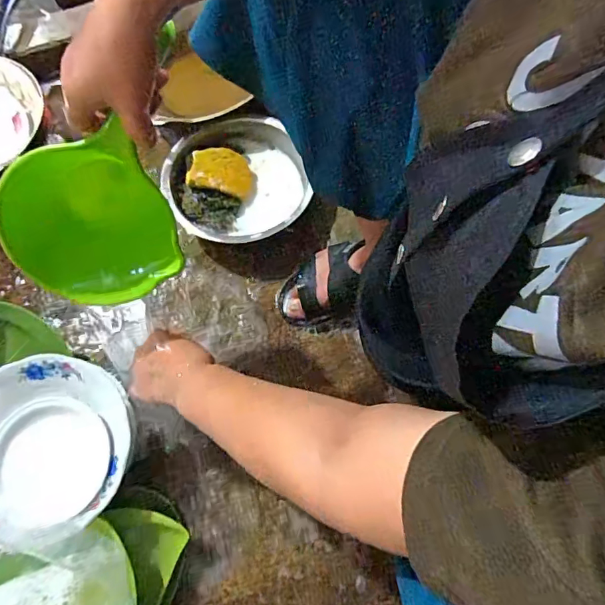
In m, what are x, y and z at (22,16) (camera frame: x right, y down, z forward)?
(-0.611, -0.622, 0.949)

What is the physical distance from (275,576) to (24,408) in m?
0.370

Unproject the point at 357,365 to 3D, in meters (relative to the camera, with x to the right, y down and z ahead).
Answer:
(0.078, 0.092, 0.679)

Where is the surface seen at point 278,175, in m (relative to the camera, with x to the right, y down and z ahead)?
(-0.043, -0.215, 0.767)

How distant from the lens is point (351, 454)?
0.295m

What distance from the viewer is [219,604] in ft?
1.863

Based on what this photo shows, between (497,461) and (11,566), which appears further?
(11,566)

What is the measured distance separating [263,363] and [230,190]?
28.1 centimetres

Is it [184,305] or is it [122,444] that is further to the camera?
[184,305]

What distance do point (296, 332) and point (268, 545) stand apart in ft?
0.945

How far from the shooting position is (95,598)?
0.482 metres

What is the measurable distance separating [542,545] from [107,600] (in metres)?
0.478

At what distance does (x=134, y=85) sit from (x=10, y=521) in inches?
18.70

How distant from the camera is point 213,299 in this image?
71.8 centimetres

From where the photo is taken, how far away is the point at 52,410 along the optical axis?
54.1 cm

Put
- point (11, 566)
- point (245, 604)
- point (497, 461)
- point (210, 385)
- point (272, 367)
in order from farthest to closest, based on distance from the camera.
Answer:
point (272, 367) → point (245, 604) → point (11, 566) → point (210, 385) → point (497, 461)

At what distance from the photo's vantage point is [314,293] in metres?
0.677

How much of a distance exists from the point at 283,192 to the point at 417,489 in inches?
23.35

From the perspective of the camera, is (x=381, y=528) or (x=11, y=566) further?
(x=11, y=566)

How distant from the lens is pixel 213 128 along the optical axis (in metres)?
0.781

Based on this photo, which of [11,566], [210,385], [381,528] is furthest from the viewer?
[11,566]

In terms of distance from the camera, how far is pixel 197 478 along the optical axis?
0.622 metres

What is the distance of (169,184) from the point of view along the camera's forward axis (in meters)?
0.742
